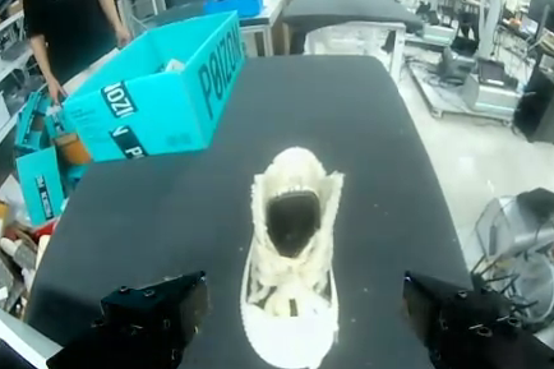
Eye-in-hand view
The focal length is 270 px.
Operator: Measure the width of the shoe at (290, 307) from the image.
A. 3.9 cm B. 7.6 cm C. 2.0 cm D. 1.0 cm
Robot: B. 7.6 cm
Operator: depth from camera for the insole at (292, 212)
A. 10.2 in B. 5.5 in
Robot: A. 10.2 in
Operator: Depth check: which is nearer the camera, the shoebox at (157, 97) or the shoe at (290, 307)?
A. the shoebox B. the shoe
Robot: B. the shoe
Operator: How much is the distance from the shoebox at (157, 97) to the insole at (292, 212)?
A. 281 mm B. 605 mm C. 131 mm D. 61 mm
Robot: A. 281 mm
